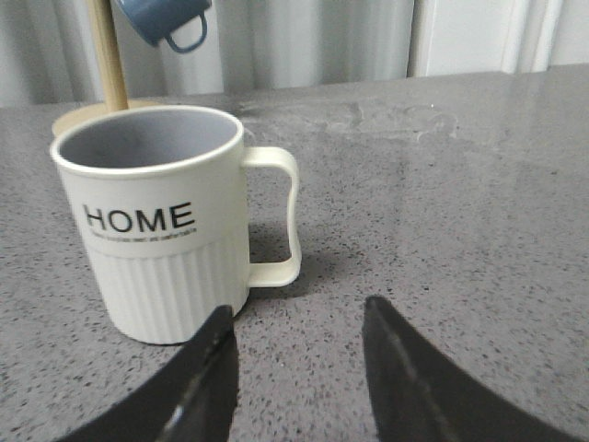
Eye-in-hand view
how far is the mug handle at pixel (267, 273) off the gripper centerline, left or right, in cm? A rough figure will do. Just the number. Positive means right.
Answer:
-2
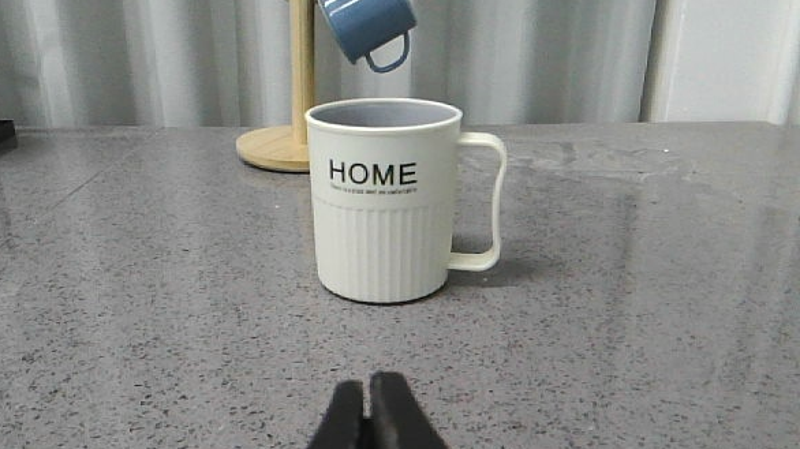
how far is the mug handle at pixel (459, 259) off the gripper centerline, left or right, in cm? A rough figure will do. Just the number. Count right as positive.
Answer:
+5
